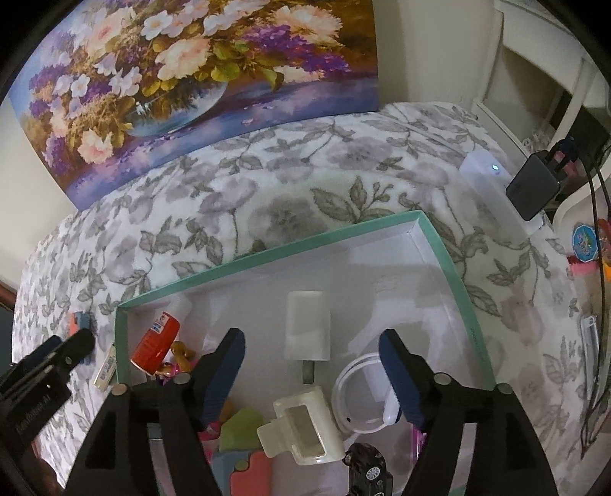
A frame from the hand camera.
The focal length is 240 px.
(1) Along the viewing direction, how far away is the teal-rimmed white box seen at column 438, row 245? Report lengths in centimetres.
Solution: 16.3
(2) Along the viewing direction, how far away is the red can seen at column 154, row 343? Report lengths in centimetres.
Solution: 14.9
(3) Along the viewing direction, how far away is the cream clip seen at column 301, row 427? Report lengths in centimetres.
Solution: 12.6
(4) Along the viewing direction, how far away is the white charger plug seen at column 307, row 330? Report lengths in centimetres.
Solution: 13.3
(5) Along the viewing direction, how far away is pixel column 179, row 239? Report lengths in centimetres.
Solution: 22.5
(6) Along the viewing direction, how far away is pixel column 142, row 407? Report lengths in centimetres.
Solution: 5.3
